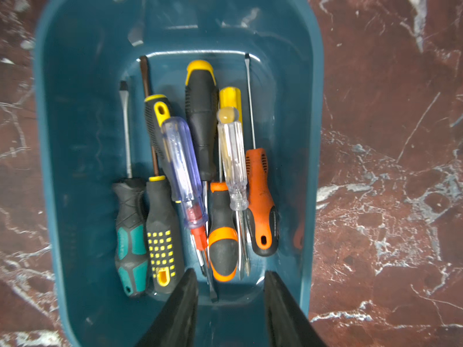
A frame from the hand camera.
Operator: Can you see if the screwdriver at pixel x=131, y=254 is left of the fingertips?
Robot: Yes
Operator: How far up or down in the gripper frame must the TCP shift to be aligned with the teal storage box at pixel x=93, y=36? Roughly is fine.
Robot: Up by 0.10 meters
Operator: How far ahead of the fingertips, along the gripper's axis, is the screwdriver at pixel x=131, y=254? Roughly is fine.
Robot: 0.05 meters
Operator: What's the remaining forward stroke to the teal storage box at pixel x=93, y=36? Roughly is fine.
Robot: 0.09 meters
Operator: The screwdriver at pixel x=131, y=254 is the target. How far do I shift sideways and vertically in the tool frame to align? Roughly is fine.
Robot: Left by 0.08 meters, then down by 0.04 meters
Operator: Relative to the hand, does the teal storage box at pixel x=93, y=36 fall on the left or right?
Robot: Left
